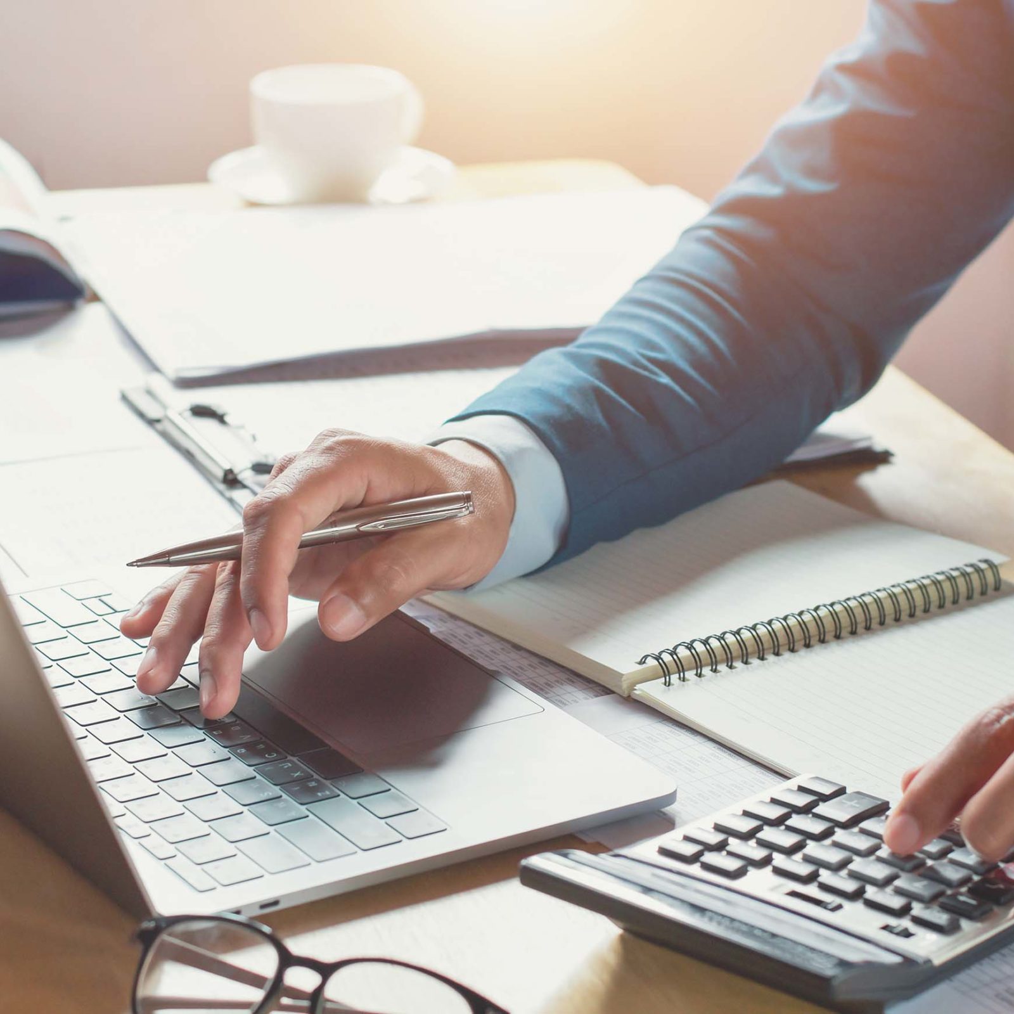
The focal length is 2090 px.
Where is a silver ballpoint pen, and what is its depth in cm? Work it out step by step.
Location: (327, 532)
Edges: (127, 565), (471, 501)
Apparent size = sqrt((471 - 127)**2 + (565 - 501)**2) = 350 px
True size ~ 13.3 cm
Depth = focal length * true size / apparent size = 2090 * 13.3 / 350 = 79.4 cm
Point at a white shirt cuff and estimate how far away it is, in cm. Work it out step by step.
Location: (528, 491)
Edges: (496, 414), (540, 566)
Apparent size = sqrt((540 - 496)**2 + (566 - 414)**2) = 158 px
True size ~ 6.7 cm
Depth = focal length * true size / apparent size = 2090 * 6.7 / 158 = 88.6 cm
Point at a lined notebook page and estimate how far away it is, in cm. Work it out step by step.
Location: (703, 579)
Edges: (451, 611), (987, 551)
Apparent size = sqrt((987 - 451)**2 + (611 - 551)**2) = 539 px
True size ~ 22.5 cm
Depth = focal length * true size / apparent size = 2090 * 22.5 / 539 = 87.2 cm
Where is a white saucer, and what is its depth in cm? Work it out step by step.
Location: (386, 190)
Edges: (208, 177), (454, 177)
Apparent size = 454 - 208 = 246 px
True size ~ 16.4 cm
Depth = focal length * true size / apparent size = 2090 * 16.4 / 246 = 139.3 cm
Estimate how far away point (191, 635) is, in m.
0.767
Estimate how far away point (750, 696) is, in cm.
77.4
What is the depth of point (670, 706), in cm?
76.6
